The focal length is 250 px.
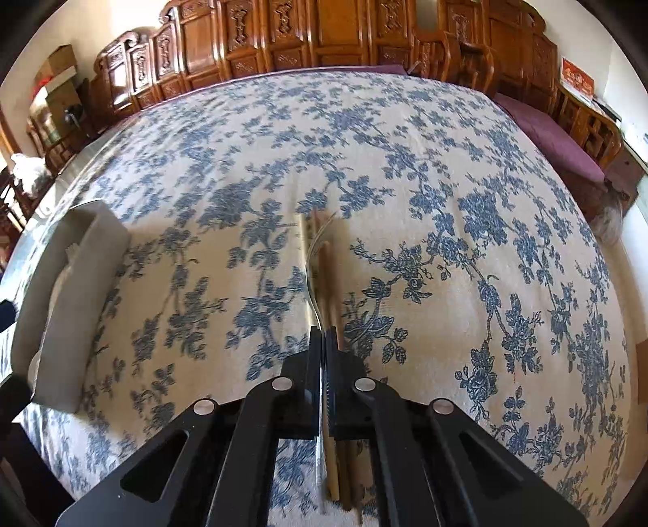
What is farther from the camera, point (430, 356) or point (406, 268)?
point (406, 268)

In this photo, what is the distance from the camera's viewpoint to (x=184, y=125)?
0.350 metres

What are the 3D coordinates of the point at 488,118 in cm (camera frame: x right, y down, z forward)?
(28.8, -26.9, 29.9)

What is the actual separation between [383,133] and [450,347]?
0.810 feet

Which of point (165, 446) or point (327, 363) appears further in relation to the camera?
point (327, 363)

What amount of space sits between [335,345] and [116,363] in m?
0.178

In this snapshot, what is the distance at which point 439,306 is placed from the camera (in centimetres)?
14.7

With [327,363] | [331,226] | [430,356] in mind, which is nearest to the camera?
[327,363]

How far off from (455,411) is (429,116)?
1.223 feet

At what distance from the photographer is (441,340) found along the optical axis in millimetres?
136

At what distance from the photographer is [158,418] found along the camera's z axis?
0.389 ft

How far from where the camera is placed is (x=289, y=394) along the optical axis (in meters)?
0.075

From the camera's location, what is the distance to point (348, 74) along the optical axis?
16.42 inches

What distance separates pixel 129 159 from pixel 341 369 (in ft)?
1.612

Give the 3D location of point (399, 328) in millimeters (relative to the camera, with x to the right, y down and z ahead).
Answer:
(46, 33, 143)

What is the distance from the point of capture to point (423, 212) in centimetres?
18.9

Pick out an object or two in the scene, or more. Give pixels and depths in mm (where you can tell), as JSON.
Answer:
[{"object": "tray", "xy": [68, 276]}, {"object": "wooden chopsticks", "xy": [330, 276], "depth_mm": 165}, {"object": "metal fork", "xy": [310, 255], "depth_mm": 172}]

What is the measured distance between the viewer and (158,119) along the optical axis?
0.420m
